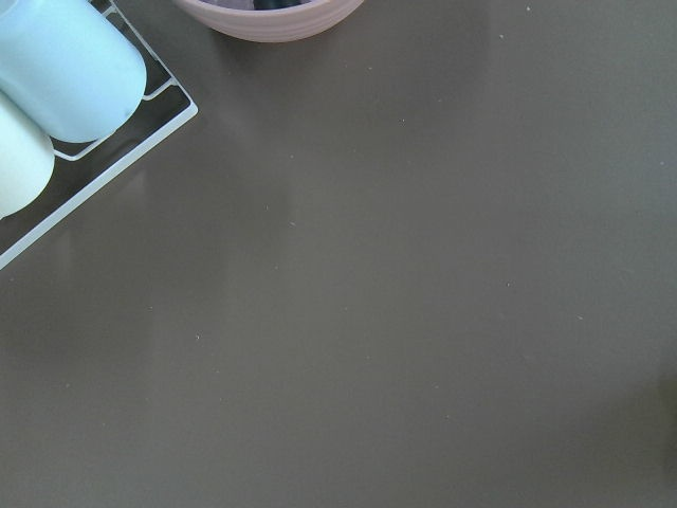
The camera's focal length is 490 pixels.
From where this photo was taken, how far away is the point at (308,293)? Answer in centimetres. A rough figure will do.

36 cm

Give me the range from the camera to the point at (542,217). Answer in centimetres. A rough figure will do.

37 cm

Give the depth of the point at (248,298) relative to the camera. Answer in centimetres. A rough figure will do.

36 cm

